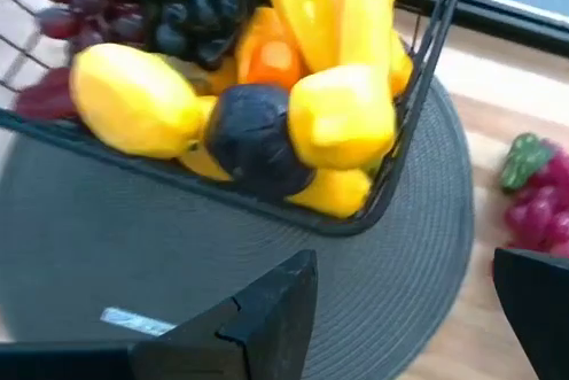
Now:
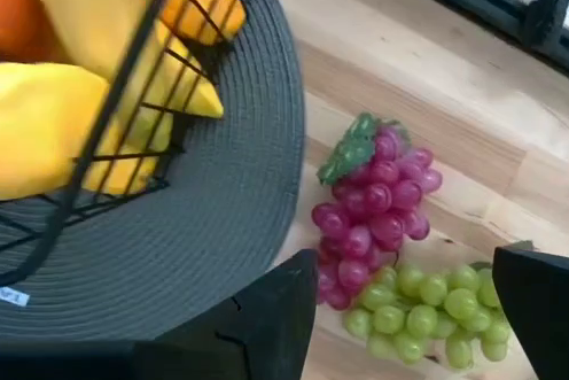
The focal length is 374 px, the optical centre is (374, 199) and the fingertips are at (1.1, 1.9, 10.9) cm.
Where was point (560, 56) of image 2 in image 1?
out of view
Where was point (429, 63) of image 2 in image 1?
[554, 95]
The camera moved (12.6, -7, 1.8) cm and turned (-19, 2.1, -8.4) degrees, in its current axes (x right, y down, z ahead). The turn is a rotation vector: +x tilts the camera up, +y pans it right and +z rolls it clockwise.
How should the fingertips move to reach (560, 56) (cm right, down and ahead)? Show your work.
Match in image 1: out of view, so can't triangulate
Depth ≈ 25.5 cm
Right of the camera = (x - centre x) × depth / focal length = (560 - 374) × 25.5 / 374 = 12.7 cm
Down from the camera = (y - centre y) × depth / focal length = (56 - 199) × 25.5 / 374 = -9.8 cm
Offset = (right, down, depth) - fingertips = (12.7, -9.8, 25.5) - (1.1, 1.9, 10.9) = (11.6, -11.7, 14.6) cm
Between the fingers? no
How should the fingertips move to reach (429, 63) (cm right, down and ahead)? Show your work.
Match in image 1: (554, 95)
Lens distortion: small
Without the rotation = (554, 95) rotated by (19, -2.1, 8.4) degrees = (588, -21)
Shift in x = 588 - 429 = 159 px
Pixels from centre = 588 - 374 = 214 px
Depth = (focal length × move right - pixels from centre × move ahead) / shift = (374 × 12.6 - 214 × 1.8) / 159 = (4712.4 - 385.2) / 159 = 4327.2 / 159 = 27.2 cm
Right of the camera = (x - centre x) × depth / focal length = (429 - 374) × 27.2 / 374 = 4.0 cm
Down from the camera = (y - centre y) × depth / focal length = (63 - 199) × 27.2 / 374 = -9.9 cm
Offset = (right, down, depth) - fingertips = (4.0, -9.9, 27.2) - (1.1, 1.9, 10.9) = (2.9, -11.8, 16.3) cm
Between the fingers? no
